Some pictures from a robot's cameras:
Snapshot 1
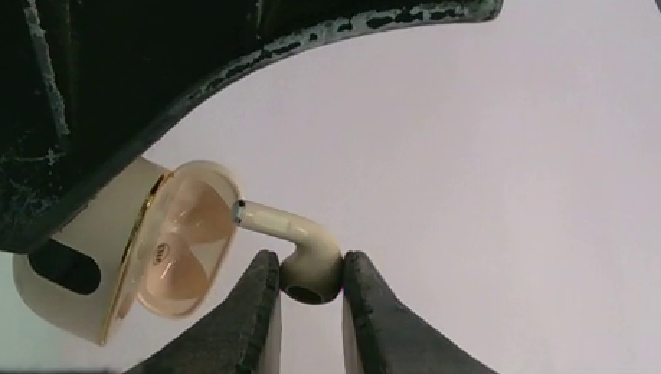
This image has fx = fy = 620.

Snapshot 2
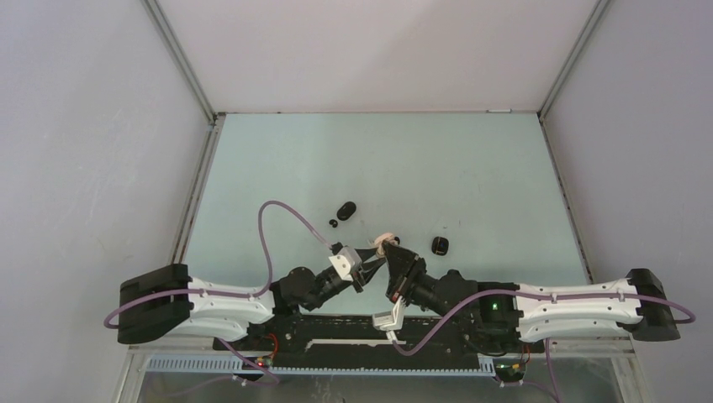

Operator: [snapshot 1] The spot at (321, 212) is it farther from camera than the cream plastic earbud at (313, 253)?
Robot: Yes
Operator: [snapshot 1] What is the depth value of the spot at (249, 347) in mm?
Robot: 84 mm
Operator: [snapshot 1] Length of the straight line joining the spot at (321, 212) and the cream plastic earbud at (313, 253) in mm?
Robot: 633 mm
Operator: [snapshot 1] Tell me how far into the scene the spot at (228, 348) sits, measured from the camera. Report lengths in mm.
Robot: 83 mm
